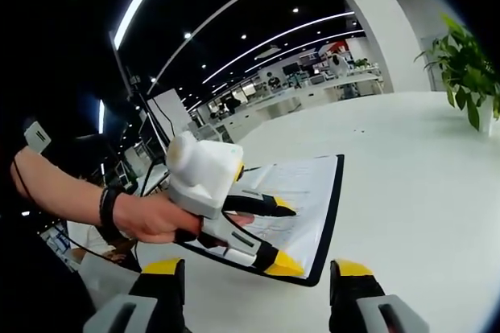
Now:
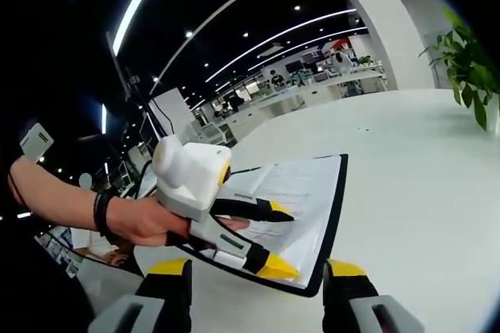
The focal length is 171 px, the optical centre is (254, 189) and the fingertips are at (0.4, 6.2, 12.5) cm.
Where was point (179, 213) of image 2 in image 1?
[191, 211]
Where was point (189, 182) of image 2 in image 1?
[206, 180]
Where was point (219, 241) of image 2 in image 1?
[231, 239]
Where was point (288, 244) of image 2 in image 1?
[292, 240]
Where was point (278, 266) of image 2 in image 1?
[285, 264]
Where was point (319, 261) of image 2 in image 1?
[319, 254]
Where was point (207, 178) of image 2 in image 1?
[223, 177]
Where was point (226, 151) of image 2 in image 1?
[240, 150]
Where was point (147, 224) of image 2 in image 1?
[156, 221]
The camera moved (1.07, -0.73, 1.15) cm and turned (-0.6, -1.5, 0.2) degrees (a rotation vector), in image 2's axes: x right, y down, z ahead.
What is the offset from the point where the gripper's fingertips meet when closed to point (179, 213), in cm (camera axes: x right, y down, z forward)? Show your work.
Match in image 1: (191, 211)
Lens distortion: too large to triangulate
Estimated depth: about 16.3 cm
Right of the camera: about -7.8 cm
Down from the camera: about 2.5 cm
Offset = (right, down, depth) - fingertips = (-7.8, 2.5, 16.3) - (0.4, 6.2, 12.5) = (-8.2, -3.7, 3.8) cm
Between the fingers? no
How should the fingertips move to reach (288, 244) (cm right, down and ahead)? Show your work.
Match in image 1: (292, 240)
Lens distortion: small
With the camera's turn undone = (292, 240) rotated by (0.6, 1.5, -0.2) degrees = (297, 238)
Disparity in x = 297 - 288 = 9 px, too small to triangulate
Estimated depth: about 22.6 cm
Right of the camera: about 4.7 cm
Down from the camera: about 7.7 cm
Offset = (right, down, depth) - fingertips = (4.7, 7.7, 22.6) - (0.4, 6.2, 12.5) = (4.3, 1.5, 10.1) cm
Between the fingers? no
